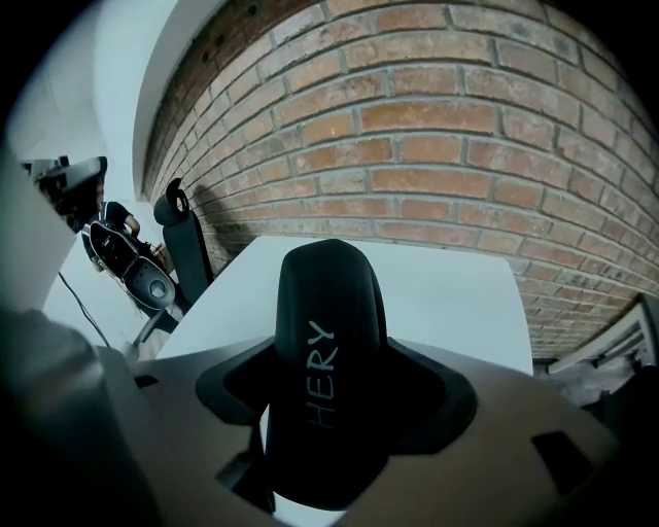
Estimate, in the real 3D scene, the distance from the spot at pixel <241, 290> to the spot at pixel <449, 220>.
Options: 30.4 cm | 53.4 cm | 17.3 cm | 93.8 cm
53.4 cm

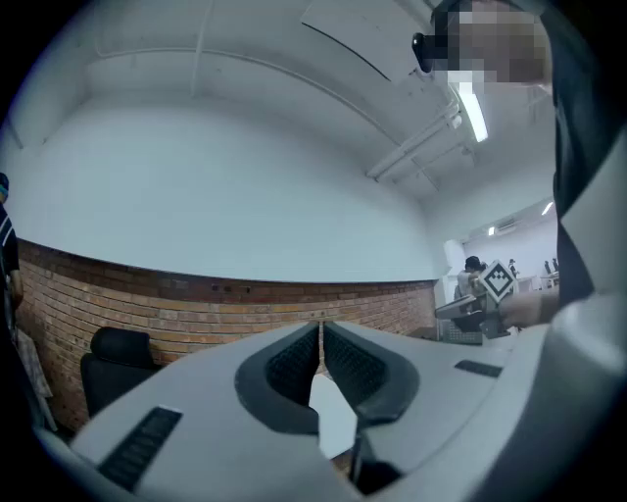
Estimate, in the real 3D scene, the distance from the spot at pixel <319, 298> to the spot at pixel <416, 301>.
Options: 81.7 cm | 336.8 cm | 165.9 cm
165.9 cm

